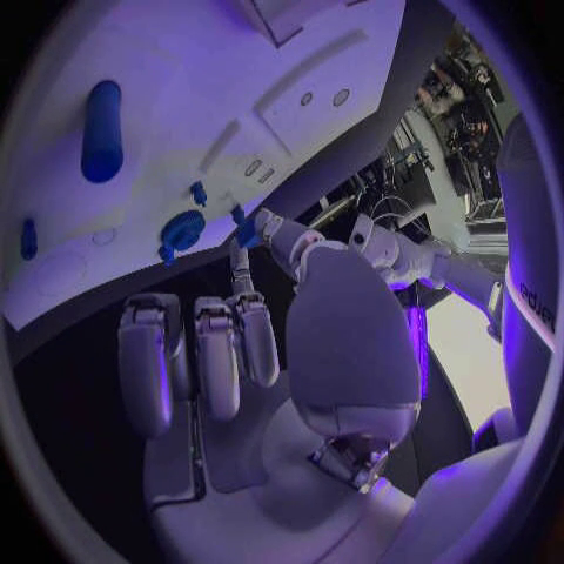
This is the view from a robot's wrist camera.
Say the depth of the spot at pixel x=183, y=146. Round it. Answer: 9 cm.
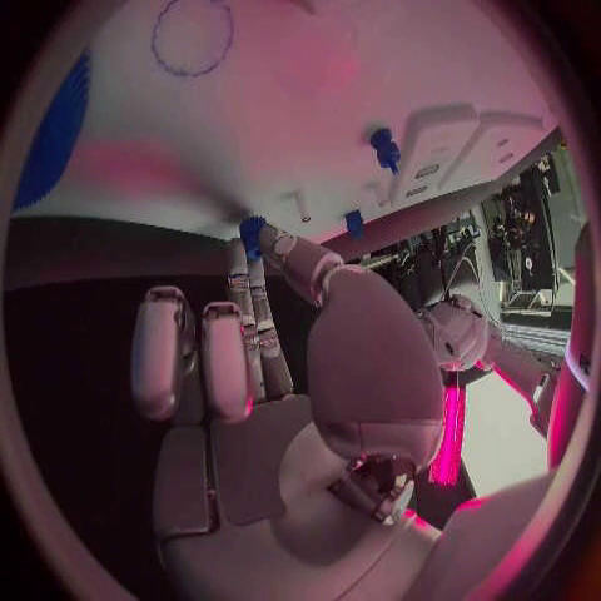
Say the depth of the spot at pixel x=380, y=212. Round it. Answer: 20 cm.
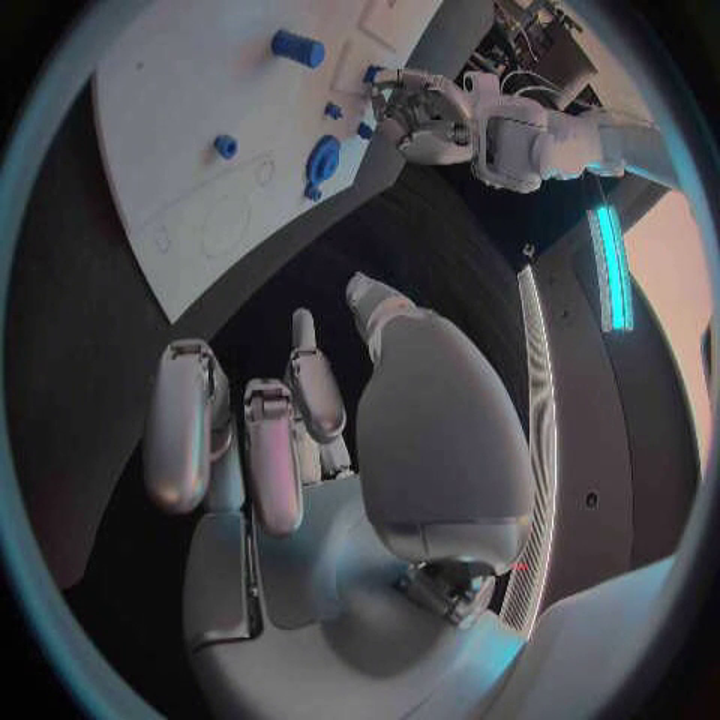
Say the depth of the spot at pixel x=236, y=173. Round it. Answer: 13 cm.
